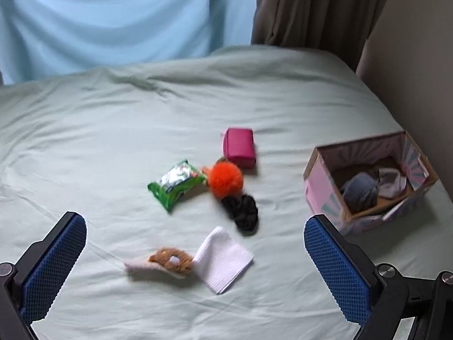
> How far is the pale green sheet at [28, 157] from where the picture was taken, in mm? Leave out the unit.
601
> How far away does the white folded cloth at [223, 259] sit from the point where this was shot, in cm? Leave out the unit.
44.7
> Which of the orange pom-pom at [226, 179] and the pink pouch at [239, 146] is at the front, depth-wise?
orange pom-pom
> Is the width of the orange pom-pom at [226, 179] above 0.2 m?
no
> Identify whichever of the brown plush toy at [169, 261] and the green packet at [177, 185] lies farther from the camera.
green packet
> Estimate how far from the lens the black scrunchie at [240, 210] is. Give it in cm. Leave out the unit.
50.0
